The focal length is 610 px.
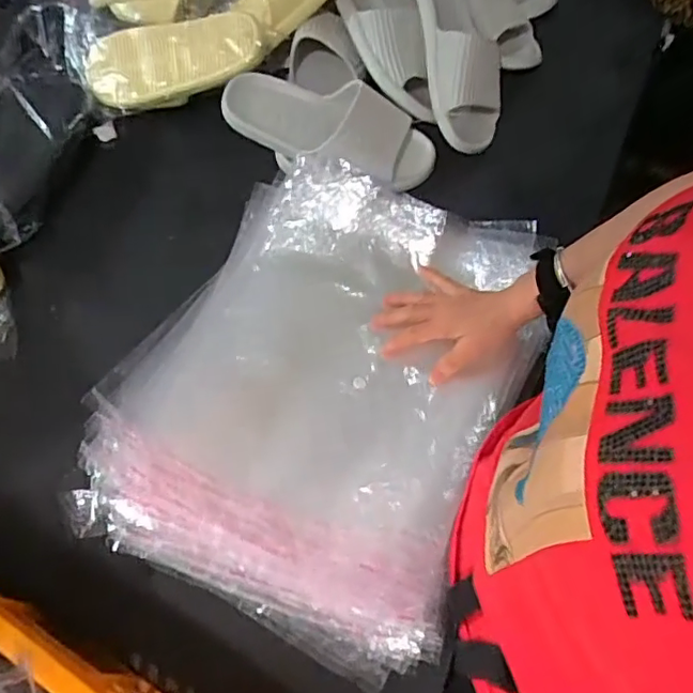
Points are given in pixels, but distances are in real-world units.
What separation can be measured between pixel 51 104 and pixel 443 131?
515 millimetres

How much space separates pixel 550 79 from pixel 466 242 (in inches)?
12.72

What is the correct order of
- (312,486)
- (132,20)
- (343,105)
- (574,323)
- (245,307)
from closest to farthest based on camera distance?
(574,323) < (312,486) < (245,307) < (343,105) < (132,20)

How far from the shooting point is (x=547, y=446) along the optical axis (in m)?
0.248

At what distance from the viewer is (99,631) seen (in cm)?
64.4

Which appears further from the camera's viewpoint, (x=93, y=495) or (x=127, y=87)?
(x=127, y=87)

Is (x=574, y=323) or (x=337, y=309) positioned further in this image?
(x=337, y=309)

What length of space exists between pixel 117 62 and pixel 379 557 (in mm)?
726

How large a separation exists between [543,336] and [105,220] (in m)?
0.553

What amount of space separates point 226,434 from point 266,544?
11.2 centimetres

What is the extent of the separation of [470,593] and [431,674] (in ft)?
0.378

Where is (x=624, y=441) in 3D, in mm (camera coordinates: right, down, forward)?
(100, 34, 220)

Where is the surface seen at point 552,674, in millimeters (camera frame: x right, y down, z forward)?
(118, 188, 355)

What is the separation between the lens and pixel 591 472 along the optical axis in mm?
222

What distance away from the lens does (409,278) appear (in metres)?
0.686

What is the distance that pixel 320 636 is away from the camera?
53.6cm

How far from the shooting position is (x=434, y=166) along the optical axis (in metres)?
0.777

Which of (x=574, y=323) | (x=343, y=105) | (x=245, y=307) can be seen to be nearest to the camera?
(x=574, y=323)

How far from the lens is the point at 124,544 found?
574mm

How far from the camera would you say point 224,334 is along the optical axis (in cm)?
63.1

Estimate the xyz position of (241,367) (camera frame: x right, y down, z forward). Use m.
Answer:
(-0.106, 0.021, 0.621)

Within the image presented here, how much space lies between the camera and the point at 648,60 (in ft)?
2.890
